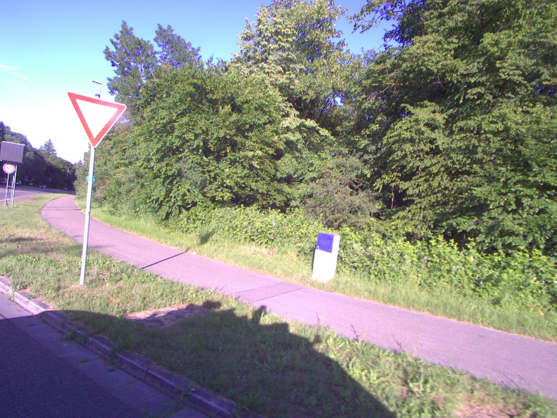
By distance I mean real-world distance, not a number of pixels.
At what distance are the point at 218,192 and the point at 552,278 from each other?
481 inches

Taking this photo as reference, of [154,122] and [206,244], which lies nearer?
[206,244]

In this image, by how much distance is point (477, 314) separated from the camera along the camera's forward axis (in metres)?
6.25

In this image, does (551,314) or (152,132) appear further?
(152,132)

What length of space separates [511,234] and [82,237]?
42.1ft

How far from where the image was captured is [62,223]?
14491mm

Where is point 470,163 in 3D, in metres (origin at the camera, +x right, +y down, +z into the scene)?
(6.23, -1.43, 11.41)

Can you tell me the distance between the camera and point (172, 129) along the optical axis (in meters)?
15.7

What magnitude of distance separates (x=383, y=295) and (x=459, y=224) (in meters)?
4.78

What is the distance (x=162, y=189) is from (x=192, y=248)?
210 inches

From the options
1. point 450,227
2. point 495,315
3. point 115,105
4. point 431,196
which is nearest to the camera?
point 115,105

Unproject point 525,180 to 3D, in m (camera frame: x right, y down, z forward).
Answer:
(6.71, -0.72, 9.58)

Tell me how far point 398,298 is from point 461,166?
7011 mm

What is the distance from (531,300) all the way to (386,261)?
2833 mm

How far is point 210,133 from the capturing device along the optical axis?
13.7 metres

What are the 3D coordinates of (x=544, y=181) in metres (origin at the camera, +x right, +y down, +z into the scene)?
(6.61, -0.66, 8.75)

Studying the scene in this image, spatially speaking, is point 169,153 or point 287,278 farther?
point 169,153

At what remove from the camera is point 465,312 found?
20.5 ft

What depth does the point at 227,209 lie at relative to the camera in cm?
1412

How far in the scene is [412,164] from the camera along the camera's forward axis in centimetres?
1382

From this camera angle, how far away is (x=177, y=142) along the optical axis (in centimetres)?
1406

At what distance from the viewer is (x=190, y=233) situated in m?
13.5

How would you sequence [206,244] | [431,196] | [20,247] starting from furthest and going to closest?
[431,196] → [206,244] → [20,247]
